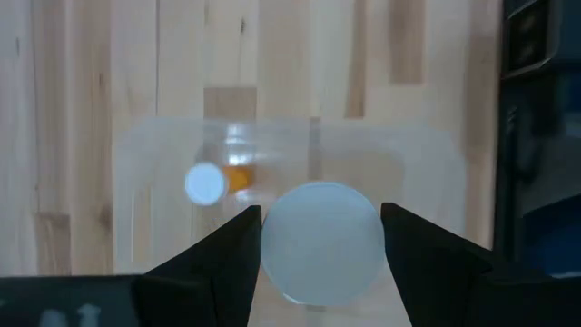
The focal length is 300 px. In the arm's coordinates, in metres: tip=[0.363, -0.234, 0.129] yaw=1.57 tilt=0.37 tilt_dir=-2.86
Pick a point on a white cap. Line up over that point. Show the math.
White cap: at (319, 238)
Going straight down, the gripper lands at: (320, 217)
Offset right in the picture ≈ 0.000 m
Offset up in the picture ≈ -0.006 m
Picture right, in the arm's axes = (cos(yaw), sin(yaw)) = (cos(1.57), sin(1.57)) = (0.001, 1.000)
Picture up, in the arm's axes = (-sin(yaw), cos(yaw)) = (-1.000, 0.001)
Move = offset right × picture right + offset up × picture up = 0.000 × (0.001, 1.000) + (-0.006) × (-1.000, 0.001) = (0.006, 0.000) m
Target = tip + move = (0.363, -0.234) + (0.006, 0.000) = (0.369, -0.234) m
Length of the move = √(0.006² + 0.000²) = 0.006 m
Already lined up (within 0.02 m)? 0.006 < 0.02, so yes
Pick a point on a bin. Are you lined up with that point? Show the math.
Bin: at (145, 163)
Going straight down, the gripper lands at: (320, 217)
Offset right in the picture ≈ -0.154 m
Offset up in the picture ≈ 0.022 m
Picture right, in the arm's axes = (cos(yaw), sin(yaw)) = (cos(1.57), sin(1.57)) = (0.001, 1.000)
Picture up, in the arm's axes = (-sin(yaw), cos(yaw)) = (-1.000, 0.001)
Move = offset right × picture right + offset up × picture up = -0.154 × (0.001, 1.000) + 0.022 × (-1.000, 0.001) = (-0.022, -0.154) m
Target = tip + move = (0.363, -0.234) + (-0.022, -0.154) = (0.341, -0.388) m
Length of the move = √((-0.022)² + (-0.154)²) = 0.156 m
Lined up (within 0.02 m)? 0.156 ≥ 0.02, so no
